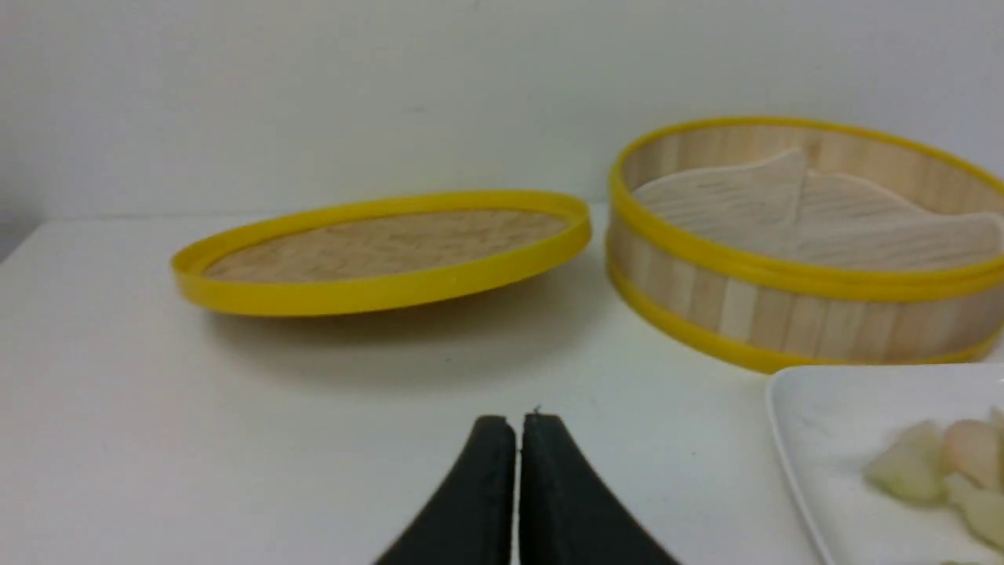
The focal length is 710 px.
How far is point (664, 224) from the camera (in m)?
0.398
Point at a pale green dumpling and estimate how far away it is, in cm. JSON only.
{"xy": [904, 469], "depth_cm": 31.3}
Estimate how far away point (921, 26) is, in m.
0.553
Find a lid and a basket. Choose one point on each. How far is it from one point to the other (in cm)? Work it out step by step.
Lid: at (402, 252), depth ≈ 45.0 cm
Basket: at (772, 312), depth ≈ 37.7 cm
Gap across the image ≈ 21.0 cm
Depth gap = 45.0 - 37.7 = 7.3 cm
Distance = sqrt(gap across the image^2 + depth gap^2) = sqrt(21.0^2 + 7.3^2) = 22.2 cm
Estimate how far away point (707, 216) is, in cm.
51.9
